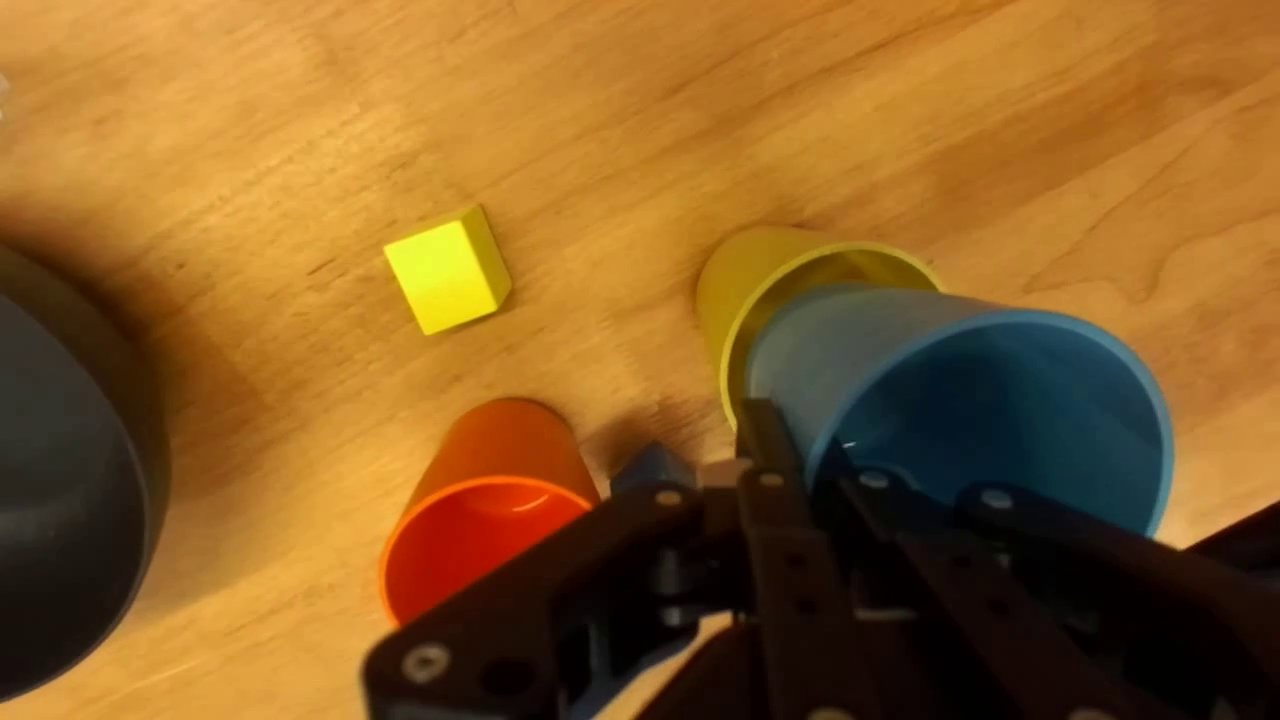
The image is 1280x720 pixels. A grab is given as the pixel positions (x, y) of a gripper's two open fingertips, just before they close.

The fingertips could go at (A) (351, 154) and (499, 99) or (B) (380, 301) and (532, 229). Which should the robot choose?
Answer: B

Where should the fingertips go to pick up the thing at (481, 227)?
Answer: [[384, 286], [522, 235]]

